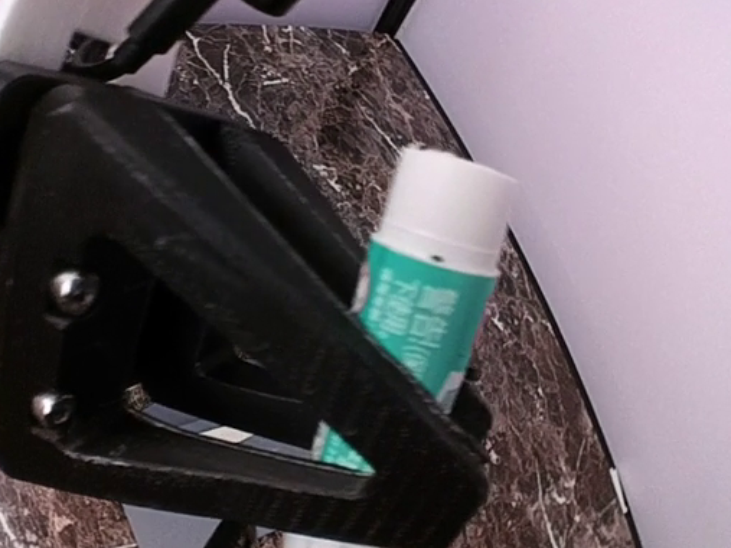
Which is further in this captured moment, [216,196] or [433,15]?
[433,15]

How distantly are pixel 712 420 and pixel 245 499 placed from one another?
58.8cm

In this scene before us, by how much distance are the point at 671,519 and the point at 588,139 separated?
49.1 cm

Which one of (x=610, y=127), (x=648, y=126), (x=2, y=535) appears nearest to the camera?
(x=2, y=535)

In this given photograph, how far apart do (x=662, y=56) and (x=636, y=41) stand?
1.53 inches

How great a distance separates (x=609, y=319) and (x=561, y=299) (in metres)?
0.075

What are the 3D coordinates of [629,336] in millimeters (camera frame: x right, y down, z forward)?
(323, 76, 545)

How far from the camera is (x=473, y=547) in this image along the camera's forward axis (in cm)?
43.0

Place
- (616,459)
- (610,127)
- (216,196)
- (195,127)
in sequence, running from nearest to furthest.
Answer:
(216,196)
(195,127)
(610,127)
(616,459)

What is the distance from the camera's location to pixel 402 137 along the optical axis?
2.160 feet

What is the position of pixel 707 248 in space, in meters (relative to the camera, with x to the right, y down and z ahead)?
(0.371, -0.025, 0.450)

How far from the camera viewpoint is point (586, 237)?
58.2cm

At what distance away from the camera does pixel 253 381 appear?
104mm

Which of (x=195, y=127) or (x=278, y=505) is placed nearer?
(x=278, y=505)

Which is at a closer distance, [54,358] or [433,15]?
[54,358]

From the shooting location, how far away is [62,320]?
6.0 centimetres

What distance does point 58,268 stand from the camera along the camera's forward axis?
0.057 meters

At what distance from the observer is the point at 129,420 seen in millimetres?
75

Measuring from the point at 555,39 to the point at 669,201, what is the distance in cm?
25.2

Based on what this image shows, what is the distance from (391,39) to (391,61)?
67 millimetres

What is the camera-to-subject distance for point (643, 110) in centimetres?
48.5

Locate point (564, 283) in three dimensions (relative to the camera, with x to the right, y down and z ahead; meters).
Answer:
(0.262, 0.013, 0.617)

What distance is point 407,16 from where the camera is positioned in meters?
0.786
